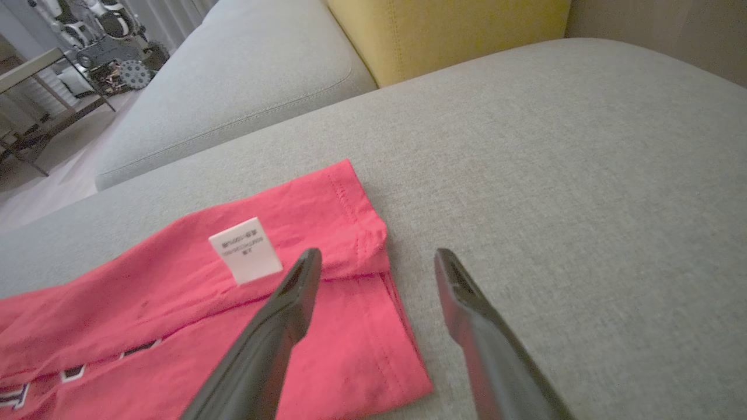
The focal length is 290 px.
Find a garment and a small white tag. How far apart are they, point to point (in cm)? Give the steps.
Garment: pixel (161, 296), depth ≈ 18.0 cm
Small white tag: pixel (242, 245), depth ≈ 14.9 cm
Gap in the image plane ≈ 7.4 cm
Depth gap = 18.0 − 14.9 = 3.1 cm
Straight-line distance = √(gap in the image plane² + depth gap²) = √(7.4² + 3.1²) = 8.0 cm
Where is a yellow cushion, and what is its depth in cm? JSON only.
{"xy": [413, 37], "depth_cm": 41.1}
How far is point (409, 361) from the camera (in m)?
0.133
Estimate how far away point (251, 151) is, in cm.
30.7
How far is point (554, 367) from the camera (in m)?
0.124
